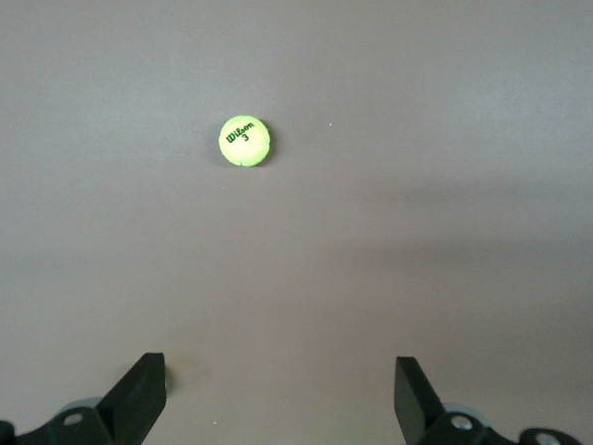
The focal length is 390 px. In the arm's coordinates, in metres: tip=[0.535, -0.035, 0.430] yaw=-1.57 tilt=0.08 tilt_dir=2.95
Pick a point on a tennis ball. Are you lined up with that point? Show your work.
Tennis ball: at (245, 140)
Where the gripper would land: (302, 223)
Offset right in the picture ~ -0.071 m
Offset up in the picture ~ 0.122 m
Picture right, in the arm's axes = (cos(yaw), sin(yaw)) = (cos(-1.57), sin(-1.57)) = (0.001, -1.000)
Picture up, in the arm's axes = (-sin(yaw), cos(yaw)) = (1.000, 0.001)
Move = offset right * picture right + offset up * picture up = -0.071 * (0.001, -1.000) + 0.122 * (1.000, 0.001) = (0.122, 0.071) m
New position = tip + move = (0.535, -0.035) + (0.122, 0.071) = (0.657, 0.036) m
Distance to move = sqrt(0.122**2 + 0.071**2) = 0.141 m
Lined up (within 0.02 m)? 0.141 >= 0.02, so no
